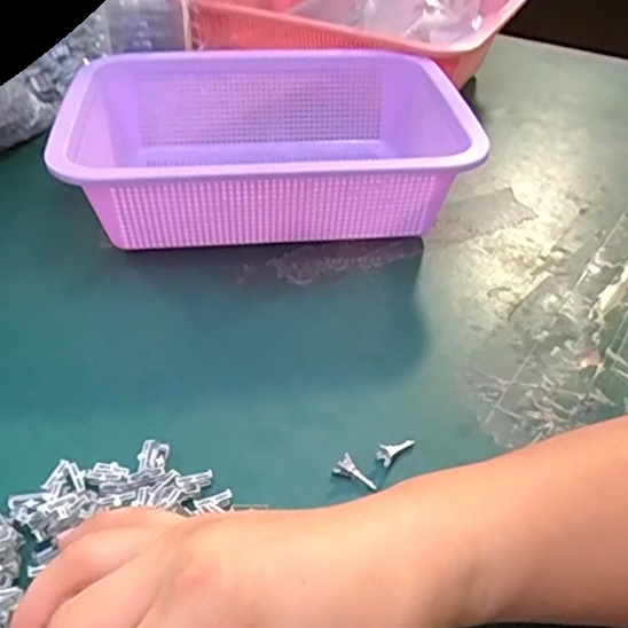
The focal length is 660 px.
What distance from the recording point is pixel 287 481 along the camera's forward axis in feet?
1.00

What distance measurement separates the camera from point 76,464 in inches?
11.80

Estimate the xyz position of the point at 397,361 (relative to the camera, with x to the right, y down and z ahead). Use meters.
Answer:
(0.046, 0.026, 0.365)

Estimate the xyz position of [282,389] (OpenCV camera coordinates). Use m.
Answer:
(-0.016, 0.039, 0.346)

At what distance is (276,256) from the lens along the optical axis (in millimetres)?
433

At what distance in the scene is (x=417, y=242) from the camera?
0.45 m

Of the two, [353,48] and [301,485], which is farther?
[353,48]

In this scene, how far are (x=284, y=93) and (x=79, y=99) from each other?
15.9 cm

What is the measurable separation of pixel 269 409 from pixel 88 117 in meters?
0.25

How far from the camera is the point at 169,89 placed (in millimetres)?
511

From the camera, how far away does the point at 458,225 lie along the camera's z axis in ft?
1.53

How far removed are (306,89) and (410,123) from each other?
0.09 m

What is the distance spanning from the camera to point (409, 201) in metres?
0.42

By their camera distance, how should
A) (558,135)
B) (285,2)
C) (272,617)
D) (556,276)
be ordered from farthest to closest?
(285,2) → (558,135) → (556,276) → (272,617)

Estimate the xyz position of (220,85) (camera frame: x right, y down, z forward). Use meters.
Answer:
(-0.073, -0.178, 0.517)

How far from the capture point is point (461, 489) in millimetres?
217

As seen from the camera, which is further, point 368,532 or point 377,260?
point 377,260

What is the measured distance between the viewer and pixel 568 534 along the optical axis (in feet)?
0.70

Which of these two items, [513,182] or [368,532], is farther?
[513,182]

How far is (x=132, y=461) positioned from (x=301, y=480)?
7.8cm

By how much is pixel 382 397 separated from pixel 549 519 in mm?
140

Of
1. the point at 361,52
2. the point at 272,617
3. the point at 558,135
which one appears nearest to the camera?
the point at 272,617

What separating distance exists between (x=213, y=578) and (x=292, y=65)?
1.420 feet
